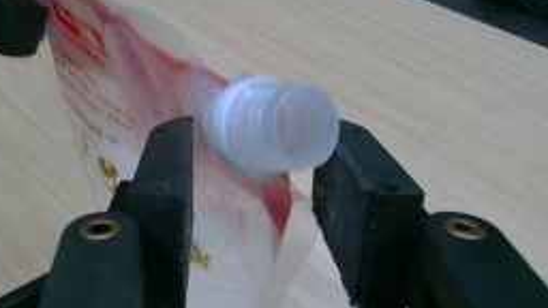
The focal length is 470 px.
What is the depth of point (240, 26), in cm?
44.8
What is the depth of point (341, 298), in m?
0.26
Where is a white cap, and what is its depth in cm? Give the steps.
Position in the image: (270, 127)
Edge pixels: (206, 135), (337, 113)
Size in the image = √((337 - 206)² + (135 - 113)²) = 133 px
Physical size ≈ 2.3 cm
Distance = focal length · physical size / size in the image = 470 · 2.3 / 133 = 8.1 cm
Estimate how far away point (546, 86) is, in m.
0.38
